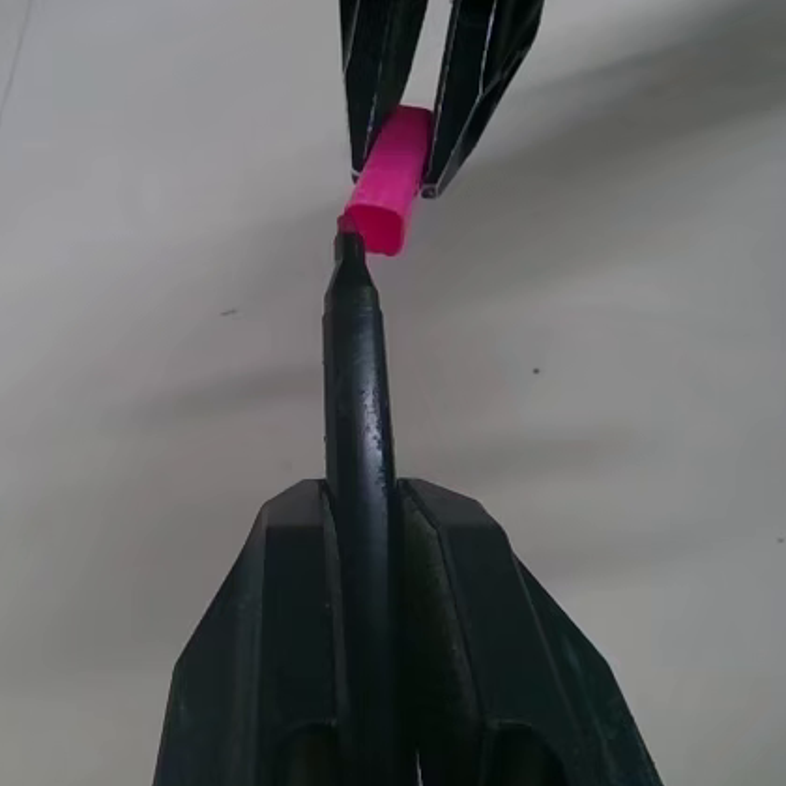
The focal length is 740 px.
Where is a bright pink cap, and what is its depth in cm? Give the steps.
Location: (377, 210)
Edges: (362, 171), (418, 186)
Span in pixels = sqrt((418 - 362)^2 + (186 - 171)^2) = 58 px
Physical span: about 1.0 cm
Distance = focal length * physical span / span in pixels = 740 * 1.0 / 58 = 12.8 cm
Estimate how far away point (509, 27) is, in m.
0.133
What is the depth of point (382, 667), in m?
0.078
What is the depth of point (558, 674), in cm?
6.3
